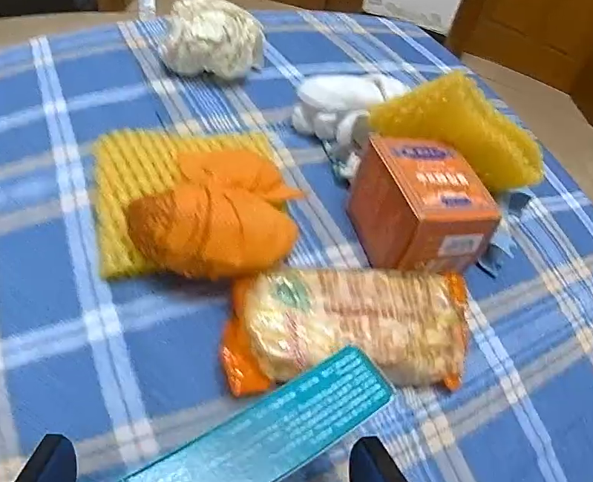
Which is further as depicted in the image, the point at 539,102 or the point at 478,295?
the point at 539,102

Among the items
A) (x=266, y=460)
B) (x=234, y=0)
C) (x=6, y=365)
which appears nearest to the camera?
(x=266, y=460)

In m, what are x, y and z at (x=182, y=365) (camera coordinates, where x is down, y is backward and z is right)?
(0.044, -0.155, -0.040)

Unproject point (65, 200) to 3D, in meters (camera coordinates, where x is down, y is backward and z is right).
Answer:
(-0.022, -0.193, -0.105)

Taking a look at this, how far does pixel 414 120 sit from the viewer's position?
20.4cm

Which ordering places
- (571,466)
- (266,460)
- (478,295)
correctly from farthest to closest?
1. (478,295)
2. (571,466)
3. (266,460)

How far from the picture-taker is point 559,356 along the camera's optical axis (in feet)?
0.64

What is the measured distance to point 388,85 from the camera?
0.766 ft

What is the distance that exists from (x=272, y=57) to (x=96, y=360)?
244 mm

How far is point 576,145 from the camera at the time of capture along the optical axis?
5.410ft

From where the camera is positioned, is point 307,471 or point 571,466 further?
point 571,466

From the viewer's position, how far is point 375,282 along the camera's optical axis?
172 millimetres

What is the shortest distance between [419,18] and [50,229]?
5.825 ft

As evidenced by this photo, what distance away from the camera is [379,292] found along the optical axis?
0.555 feet

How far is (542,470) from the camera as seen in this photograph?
0.16m

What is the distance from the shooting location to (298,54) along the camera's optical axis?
320 mm

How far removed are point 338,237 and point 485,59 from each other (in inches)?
83.60

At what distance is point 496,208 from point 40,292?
0.19 metres

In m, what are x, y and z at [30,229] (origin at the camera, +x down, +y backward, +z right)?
(-0.009, -0.179, -0.117)

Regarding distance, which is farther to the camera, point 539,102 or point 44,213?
point 539,102

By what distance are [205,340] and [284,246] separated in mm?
45

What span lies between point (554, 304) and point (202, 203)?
0.613 ft

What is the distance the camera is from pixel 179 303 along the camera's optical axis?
0.560 ft
